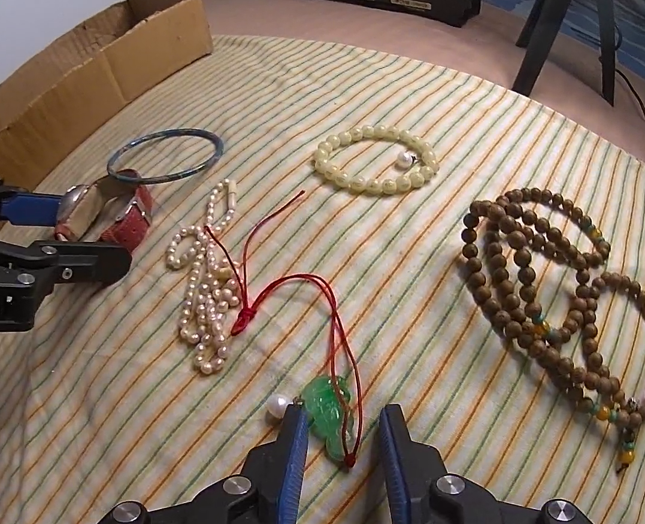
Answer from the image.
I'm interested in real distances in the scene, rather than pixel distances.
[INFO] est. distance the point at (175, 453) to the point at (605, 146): 12.0 inches
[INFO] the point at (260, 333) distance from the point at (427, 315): 2.5 inches
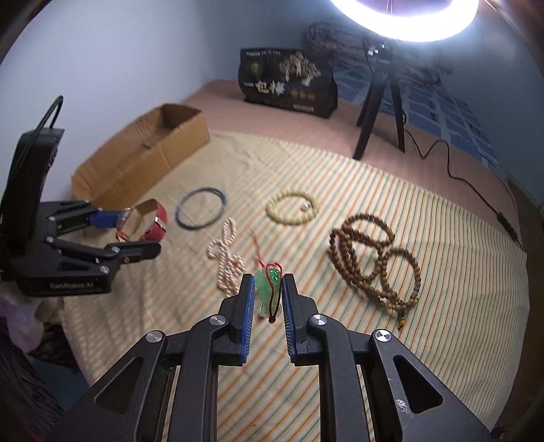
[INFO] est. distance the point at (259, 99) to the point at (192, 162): 9.8 inches
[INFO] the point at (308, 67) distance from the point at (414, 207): 13.0 inches
